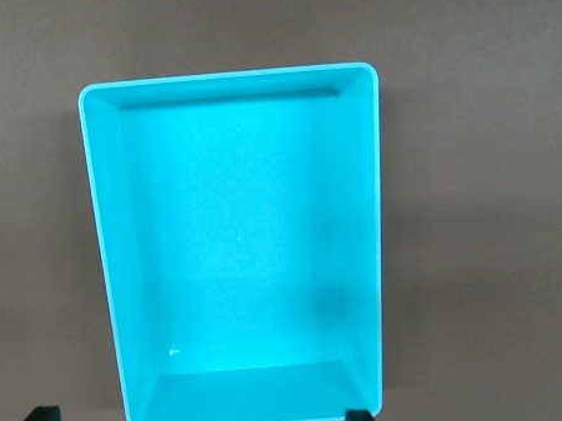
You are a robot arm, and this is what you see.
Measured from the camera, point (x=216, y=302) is forty-six centimetres away.
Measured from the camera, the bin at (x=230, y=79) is thirty-five centimetres away.
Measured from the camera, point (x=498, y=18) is forty-four centimetres away.
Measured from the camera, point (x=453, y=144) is forty-six centimetres away.
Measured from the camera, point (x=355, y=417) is fourteen centimetres away.
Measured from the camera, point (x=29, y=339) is forty-four centimetres away.
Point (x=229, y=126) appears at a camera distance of forty-three centimetres.
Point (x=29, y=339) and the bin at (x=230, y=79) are thirty-one centimetres apart.
